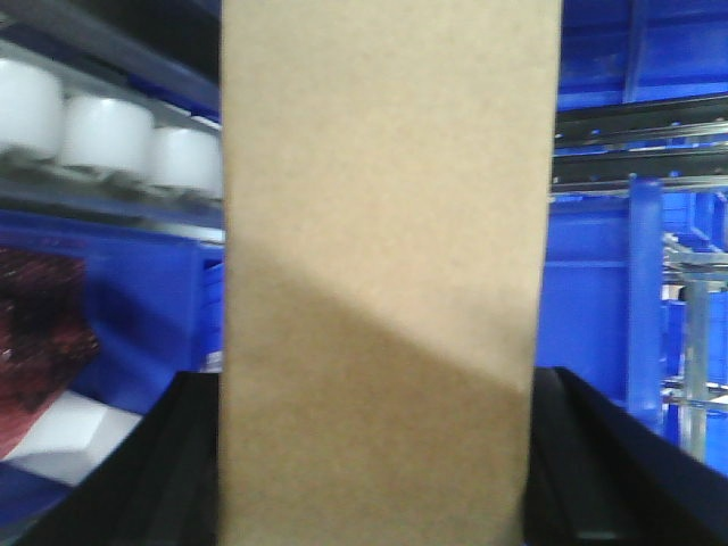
How far do you reckon point (317, 40) is from the cardboard box near (387, 286)? Give it in cm. Answer in a sentence.
I'd say 3.6 cm.
If I'm looking through this camera, how far away is the cardboard box near (387, 286)? Give it in cm. Answer in a sentence.
Its depth is about 8.1 cm.
How far away from the viewer does point (485, 59) sit? Give it in cm. Answer in a sentence.
The camera is 7.9 cm from point (485, 59).
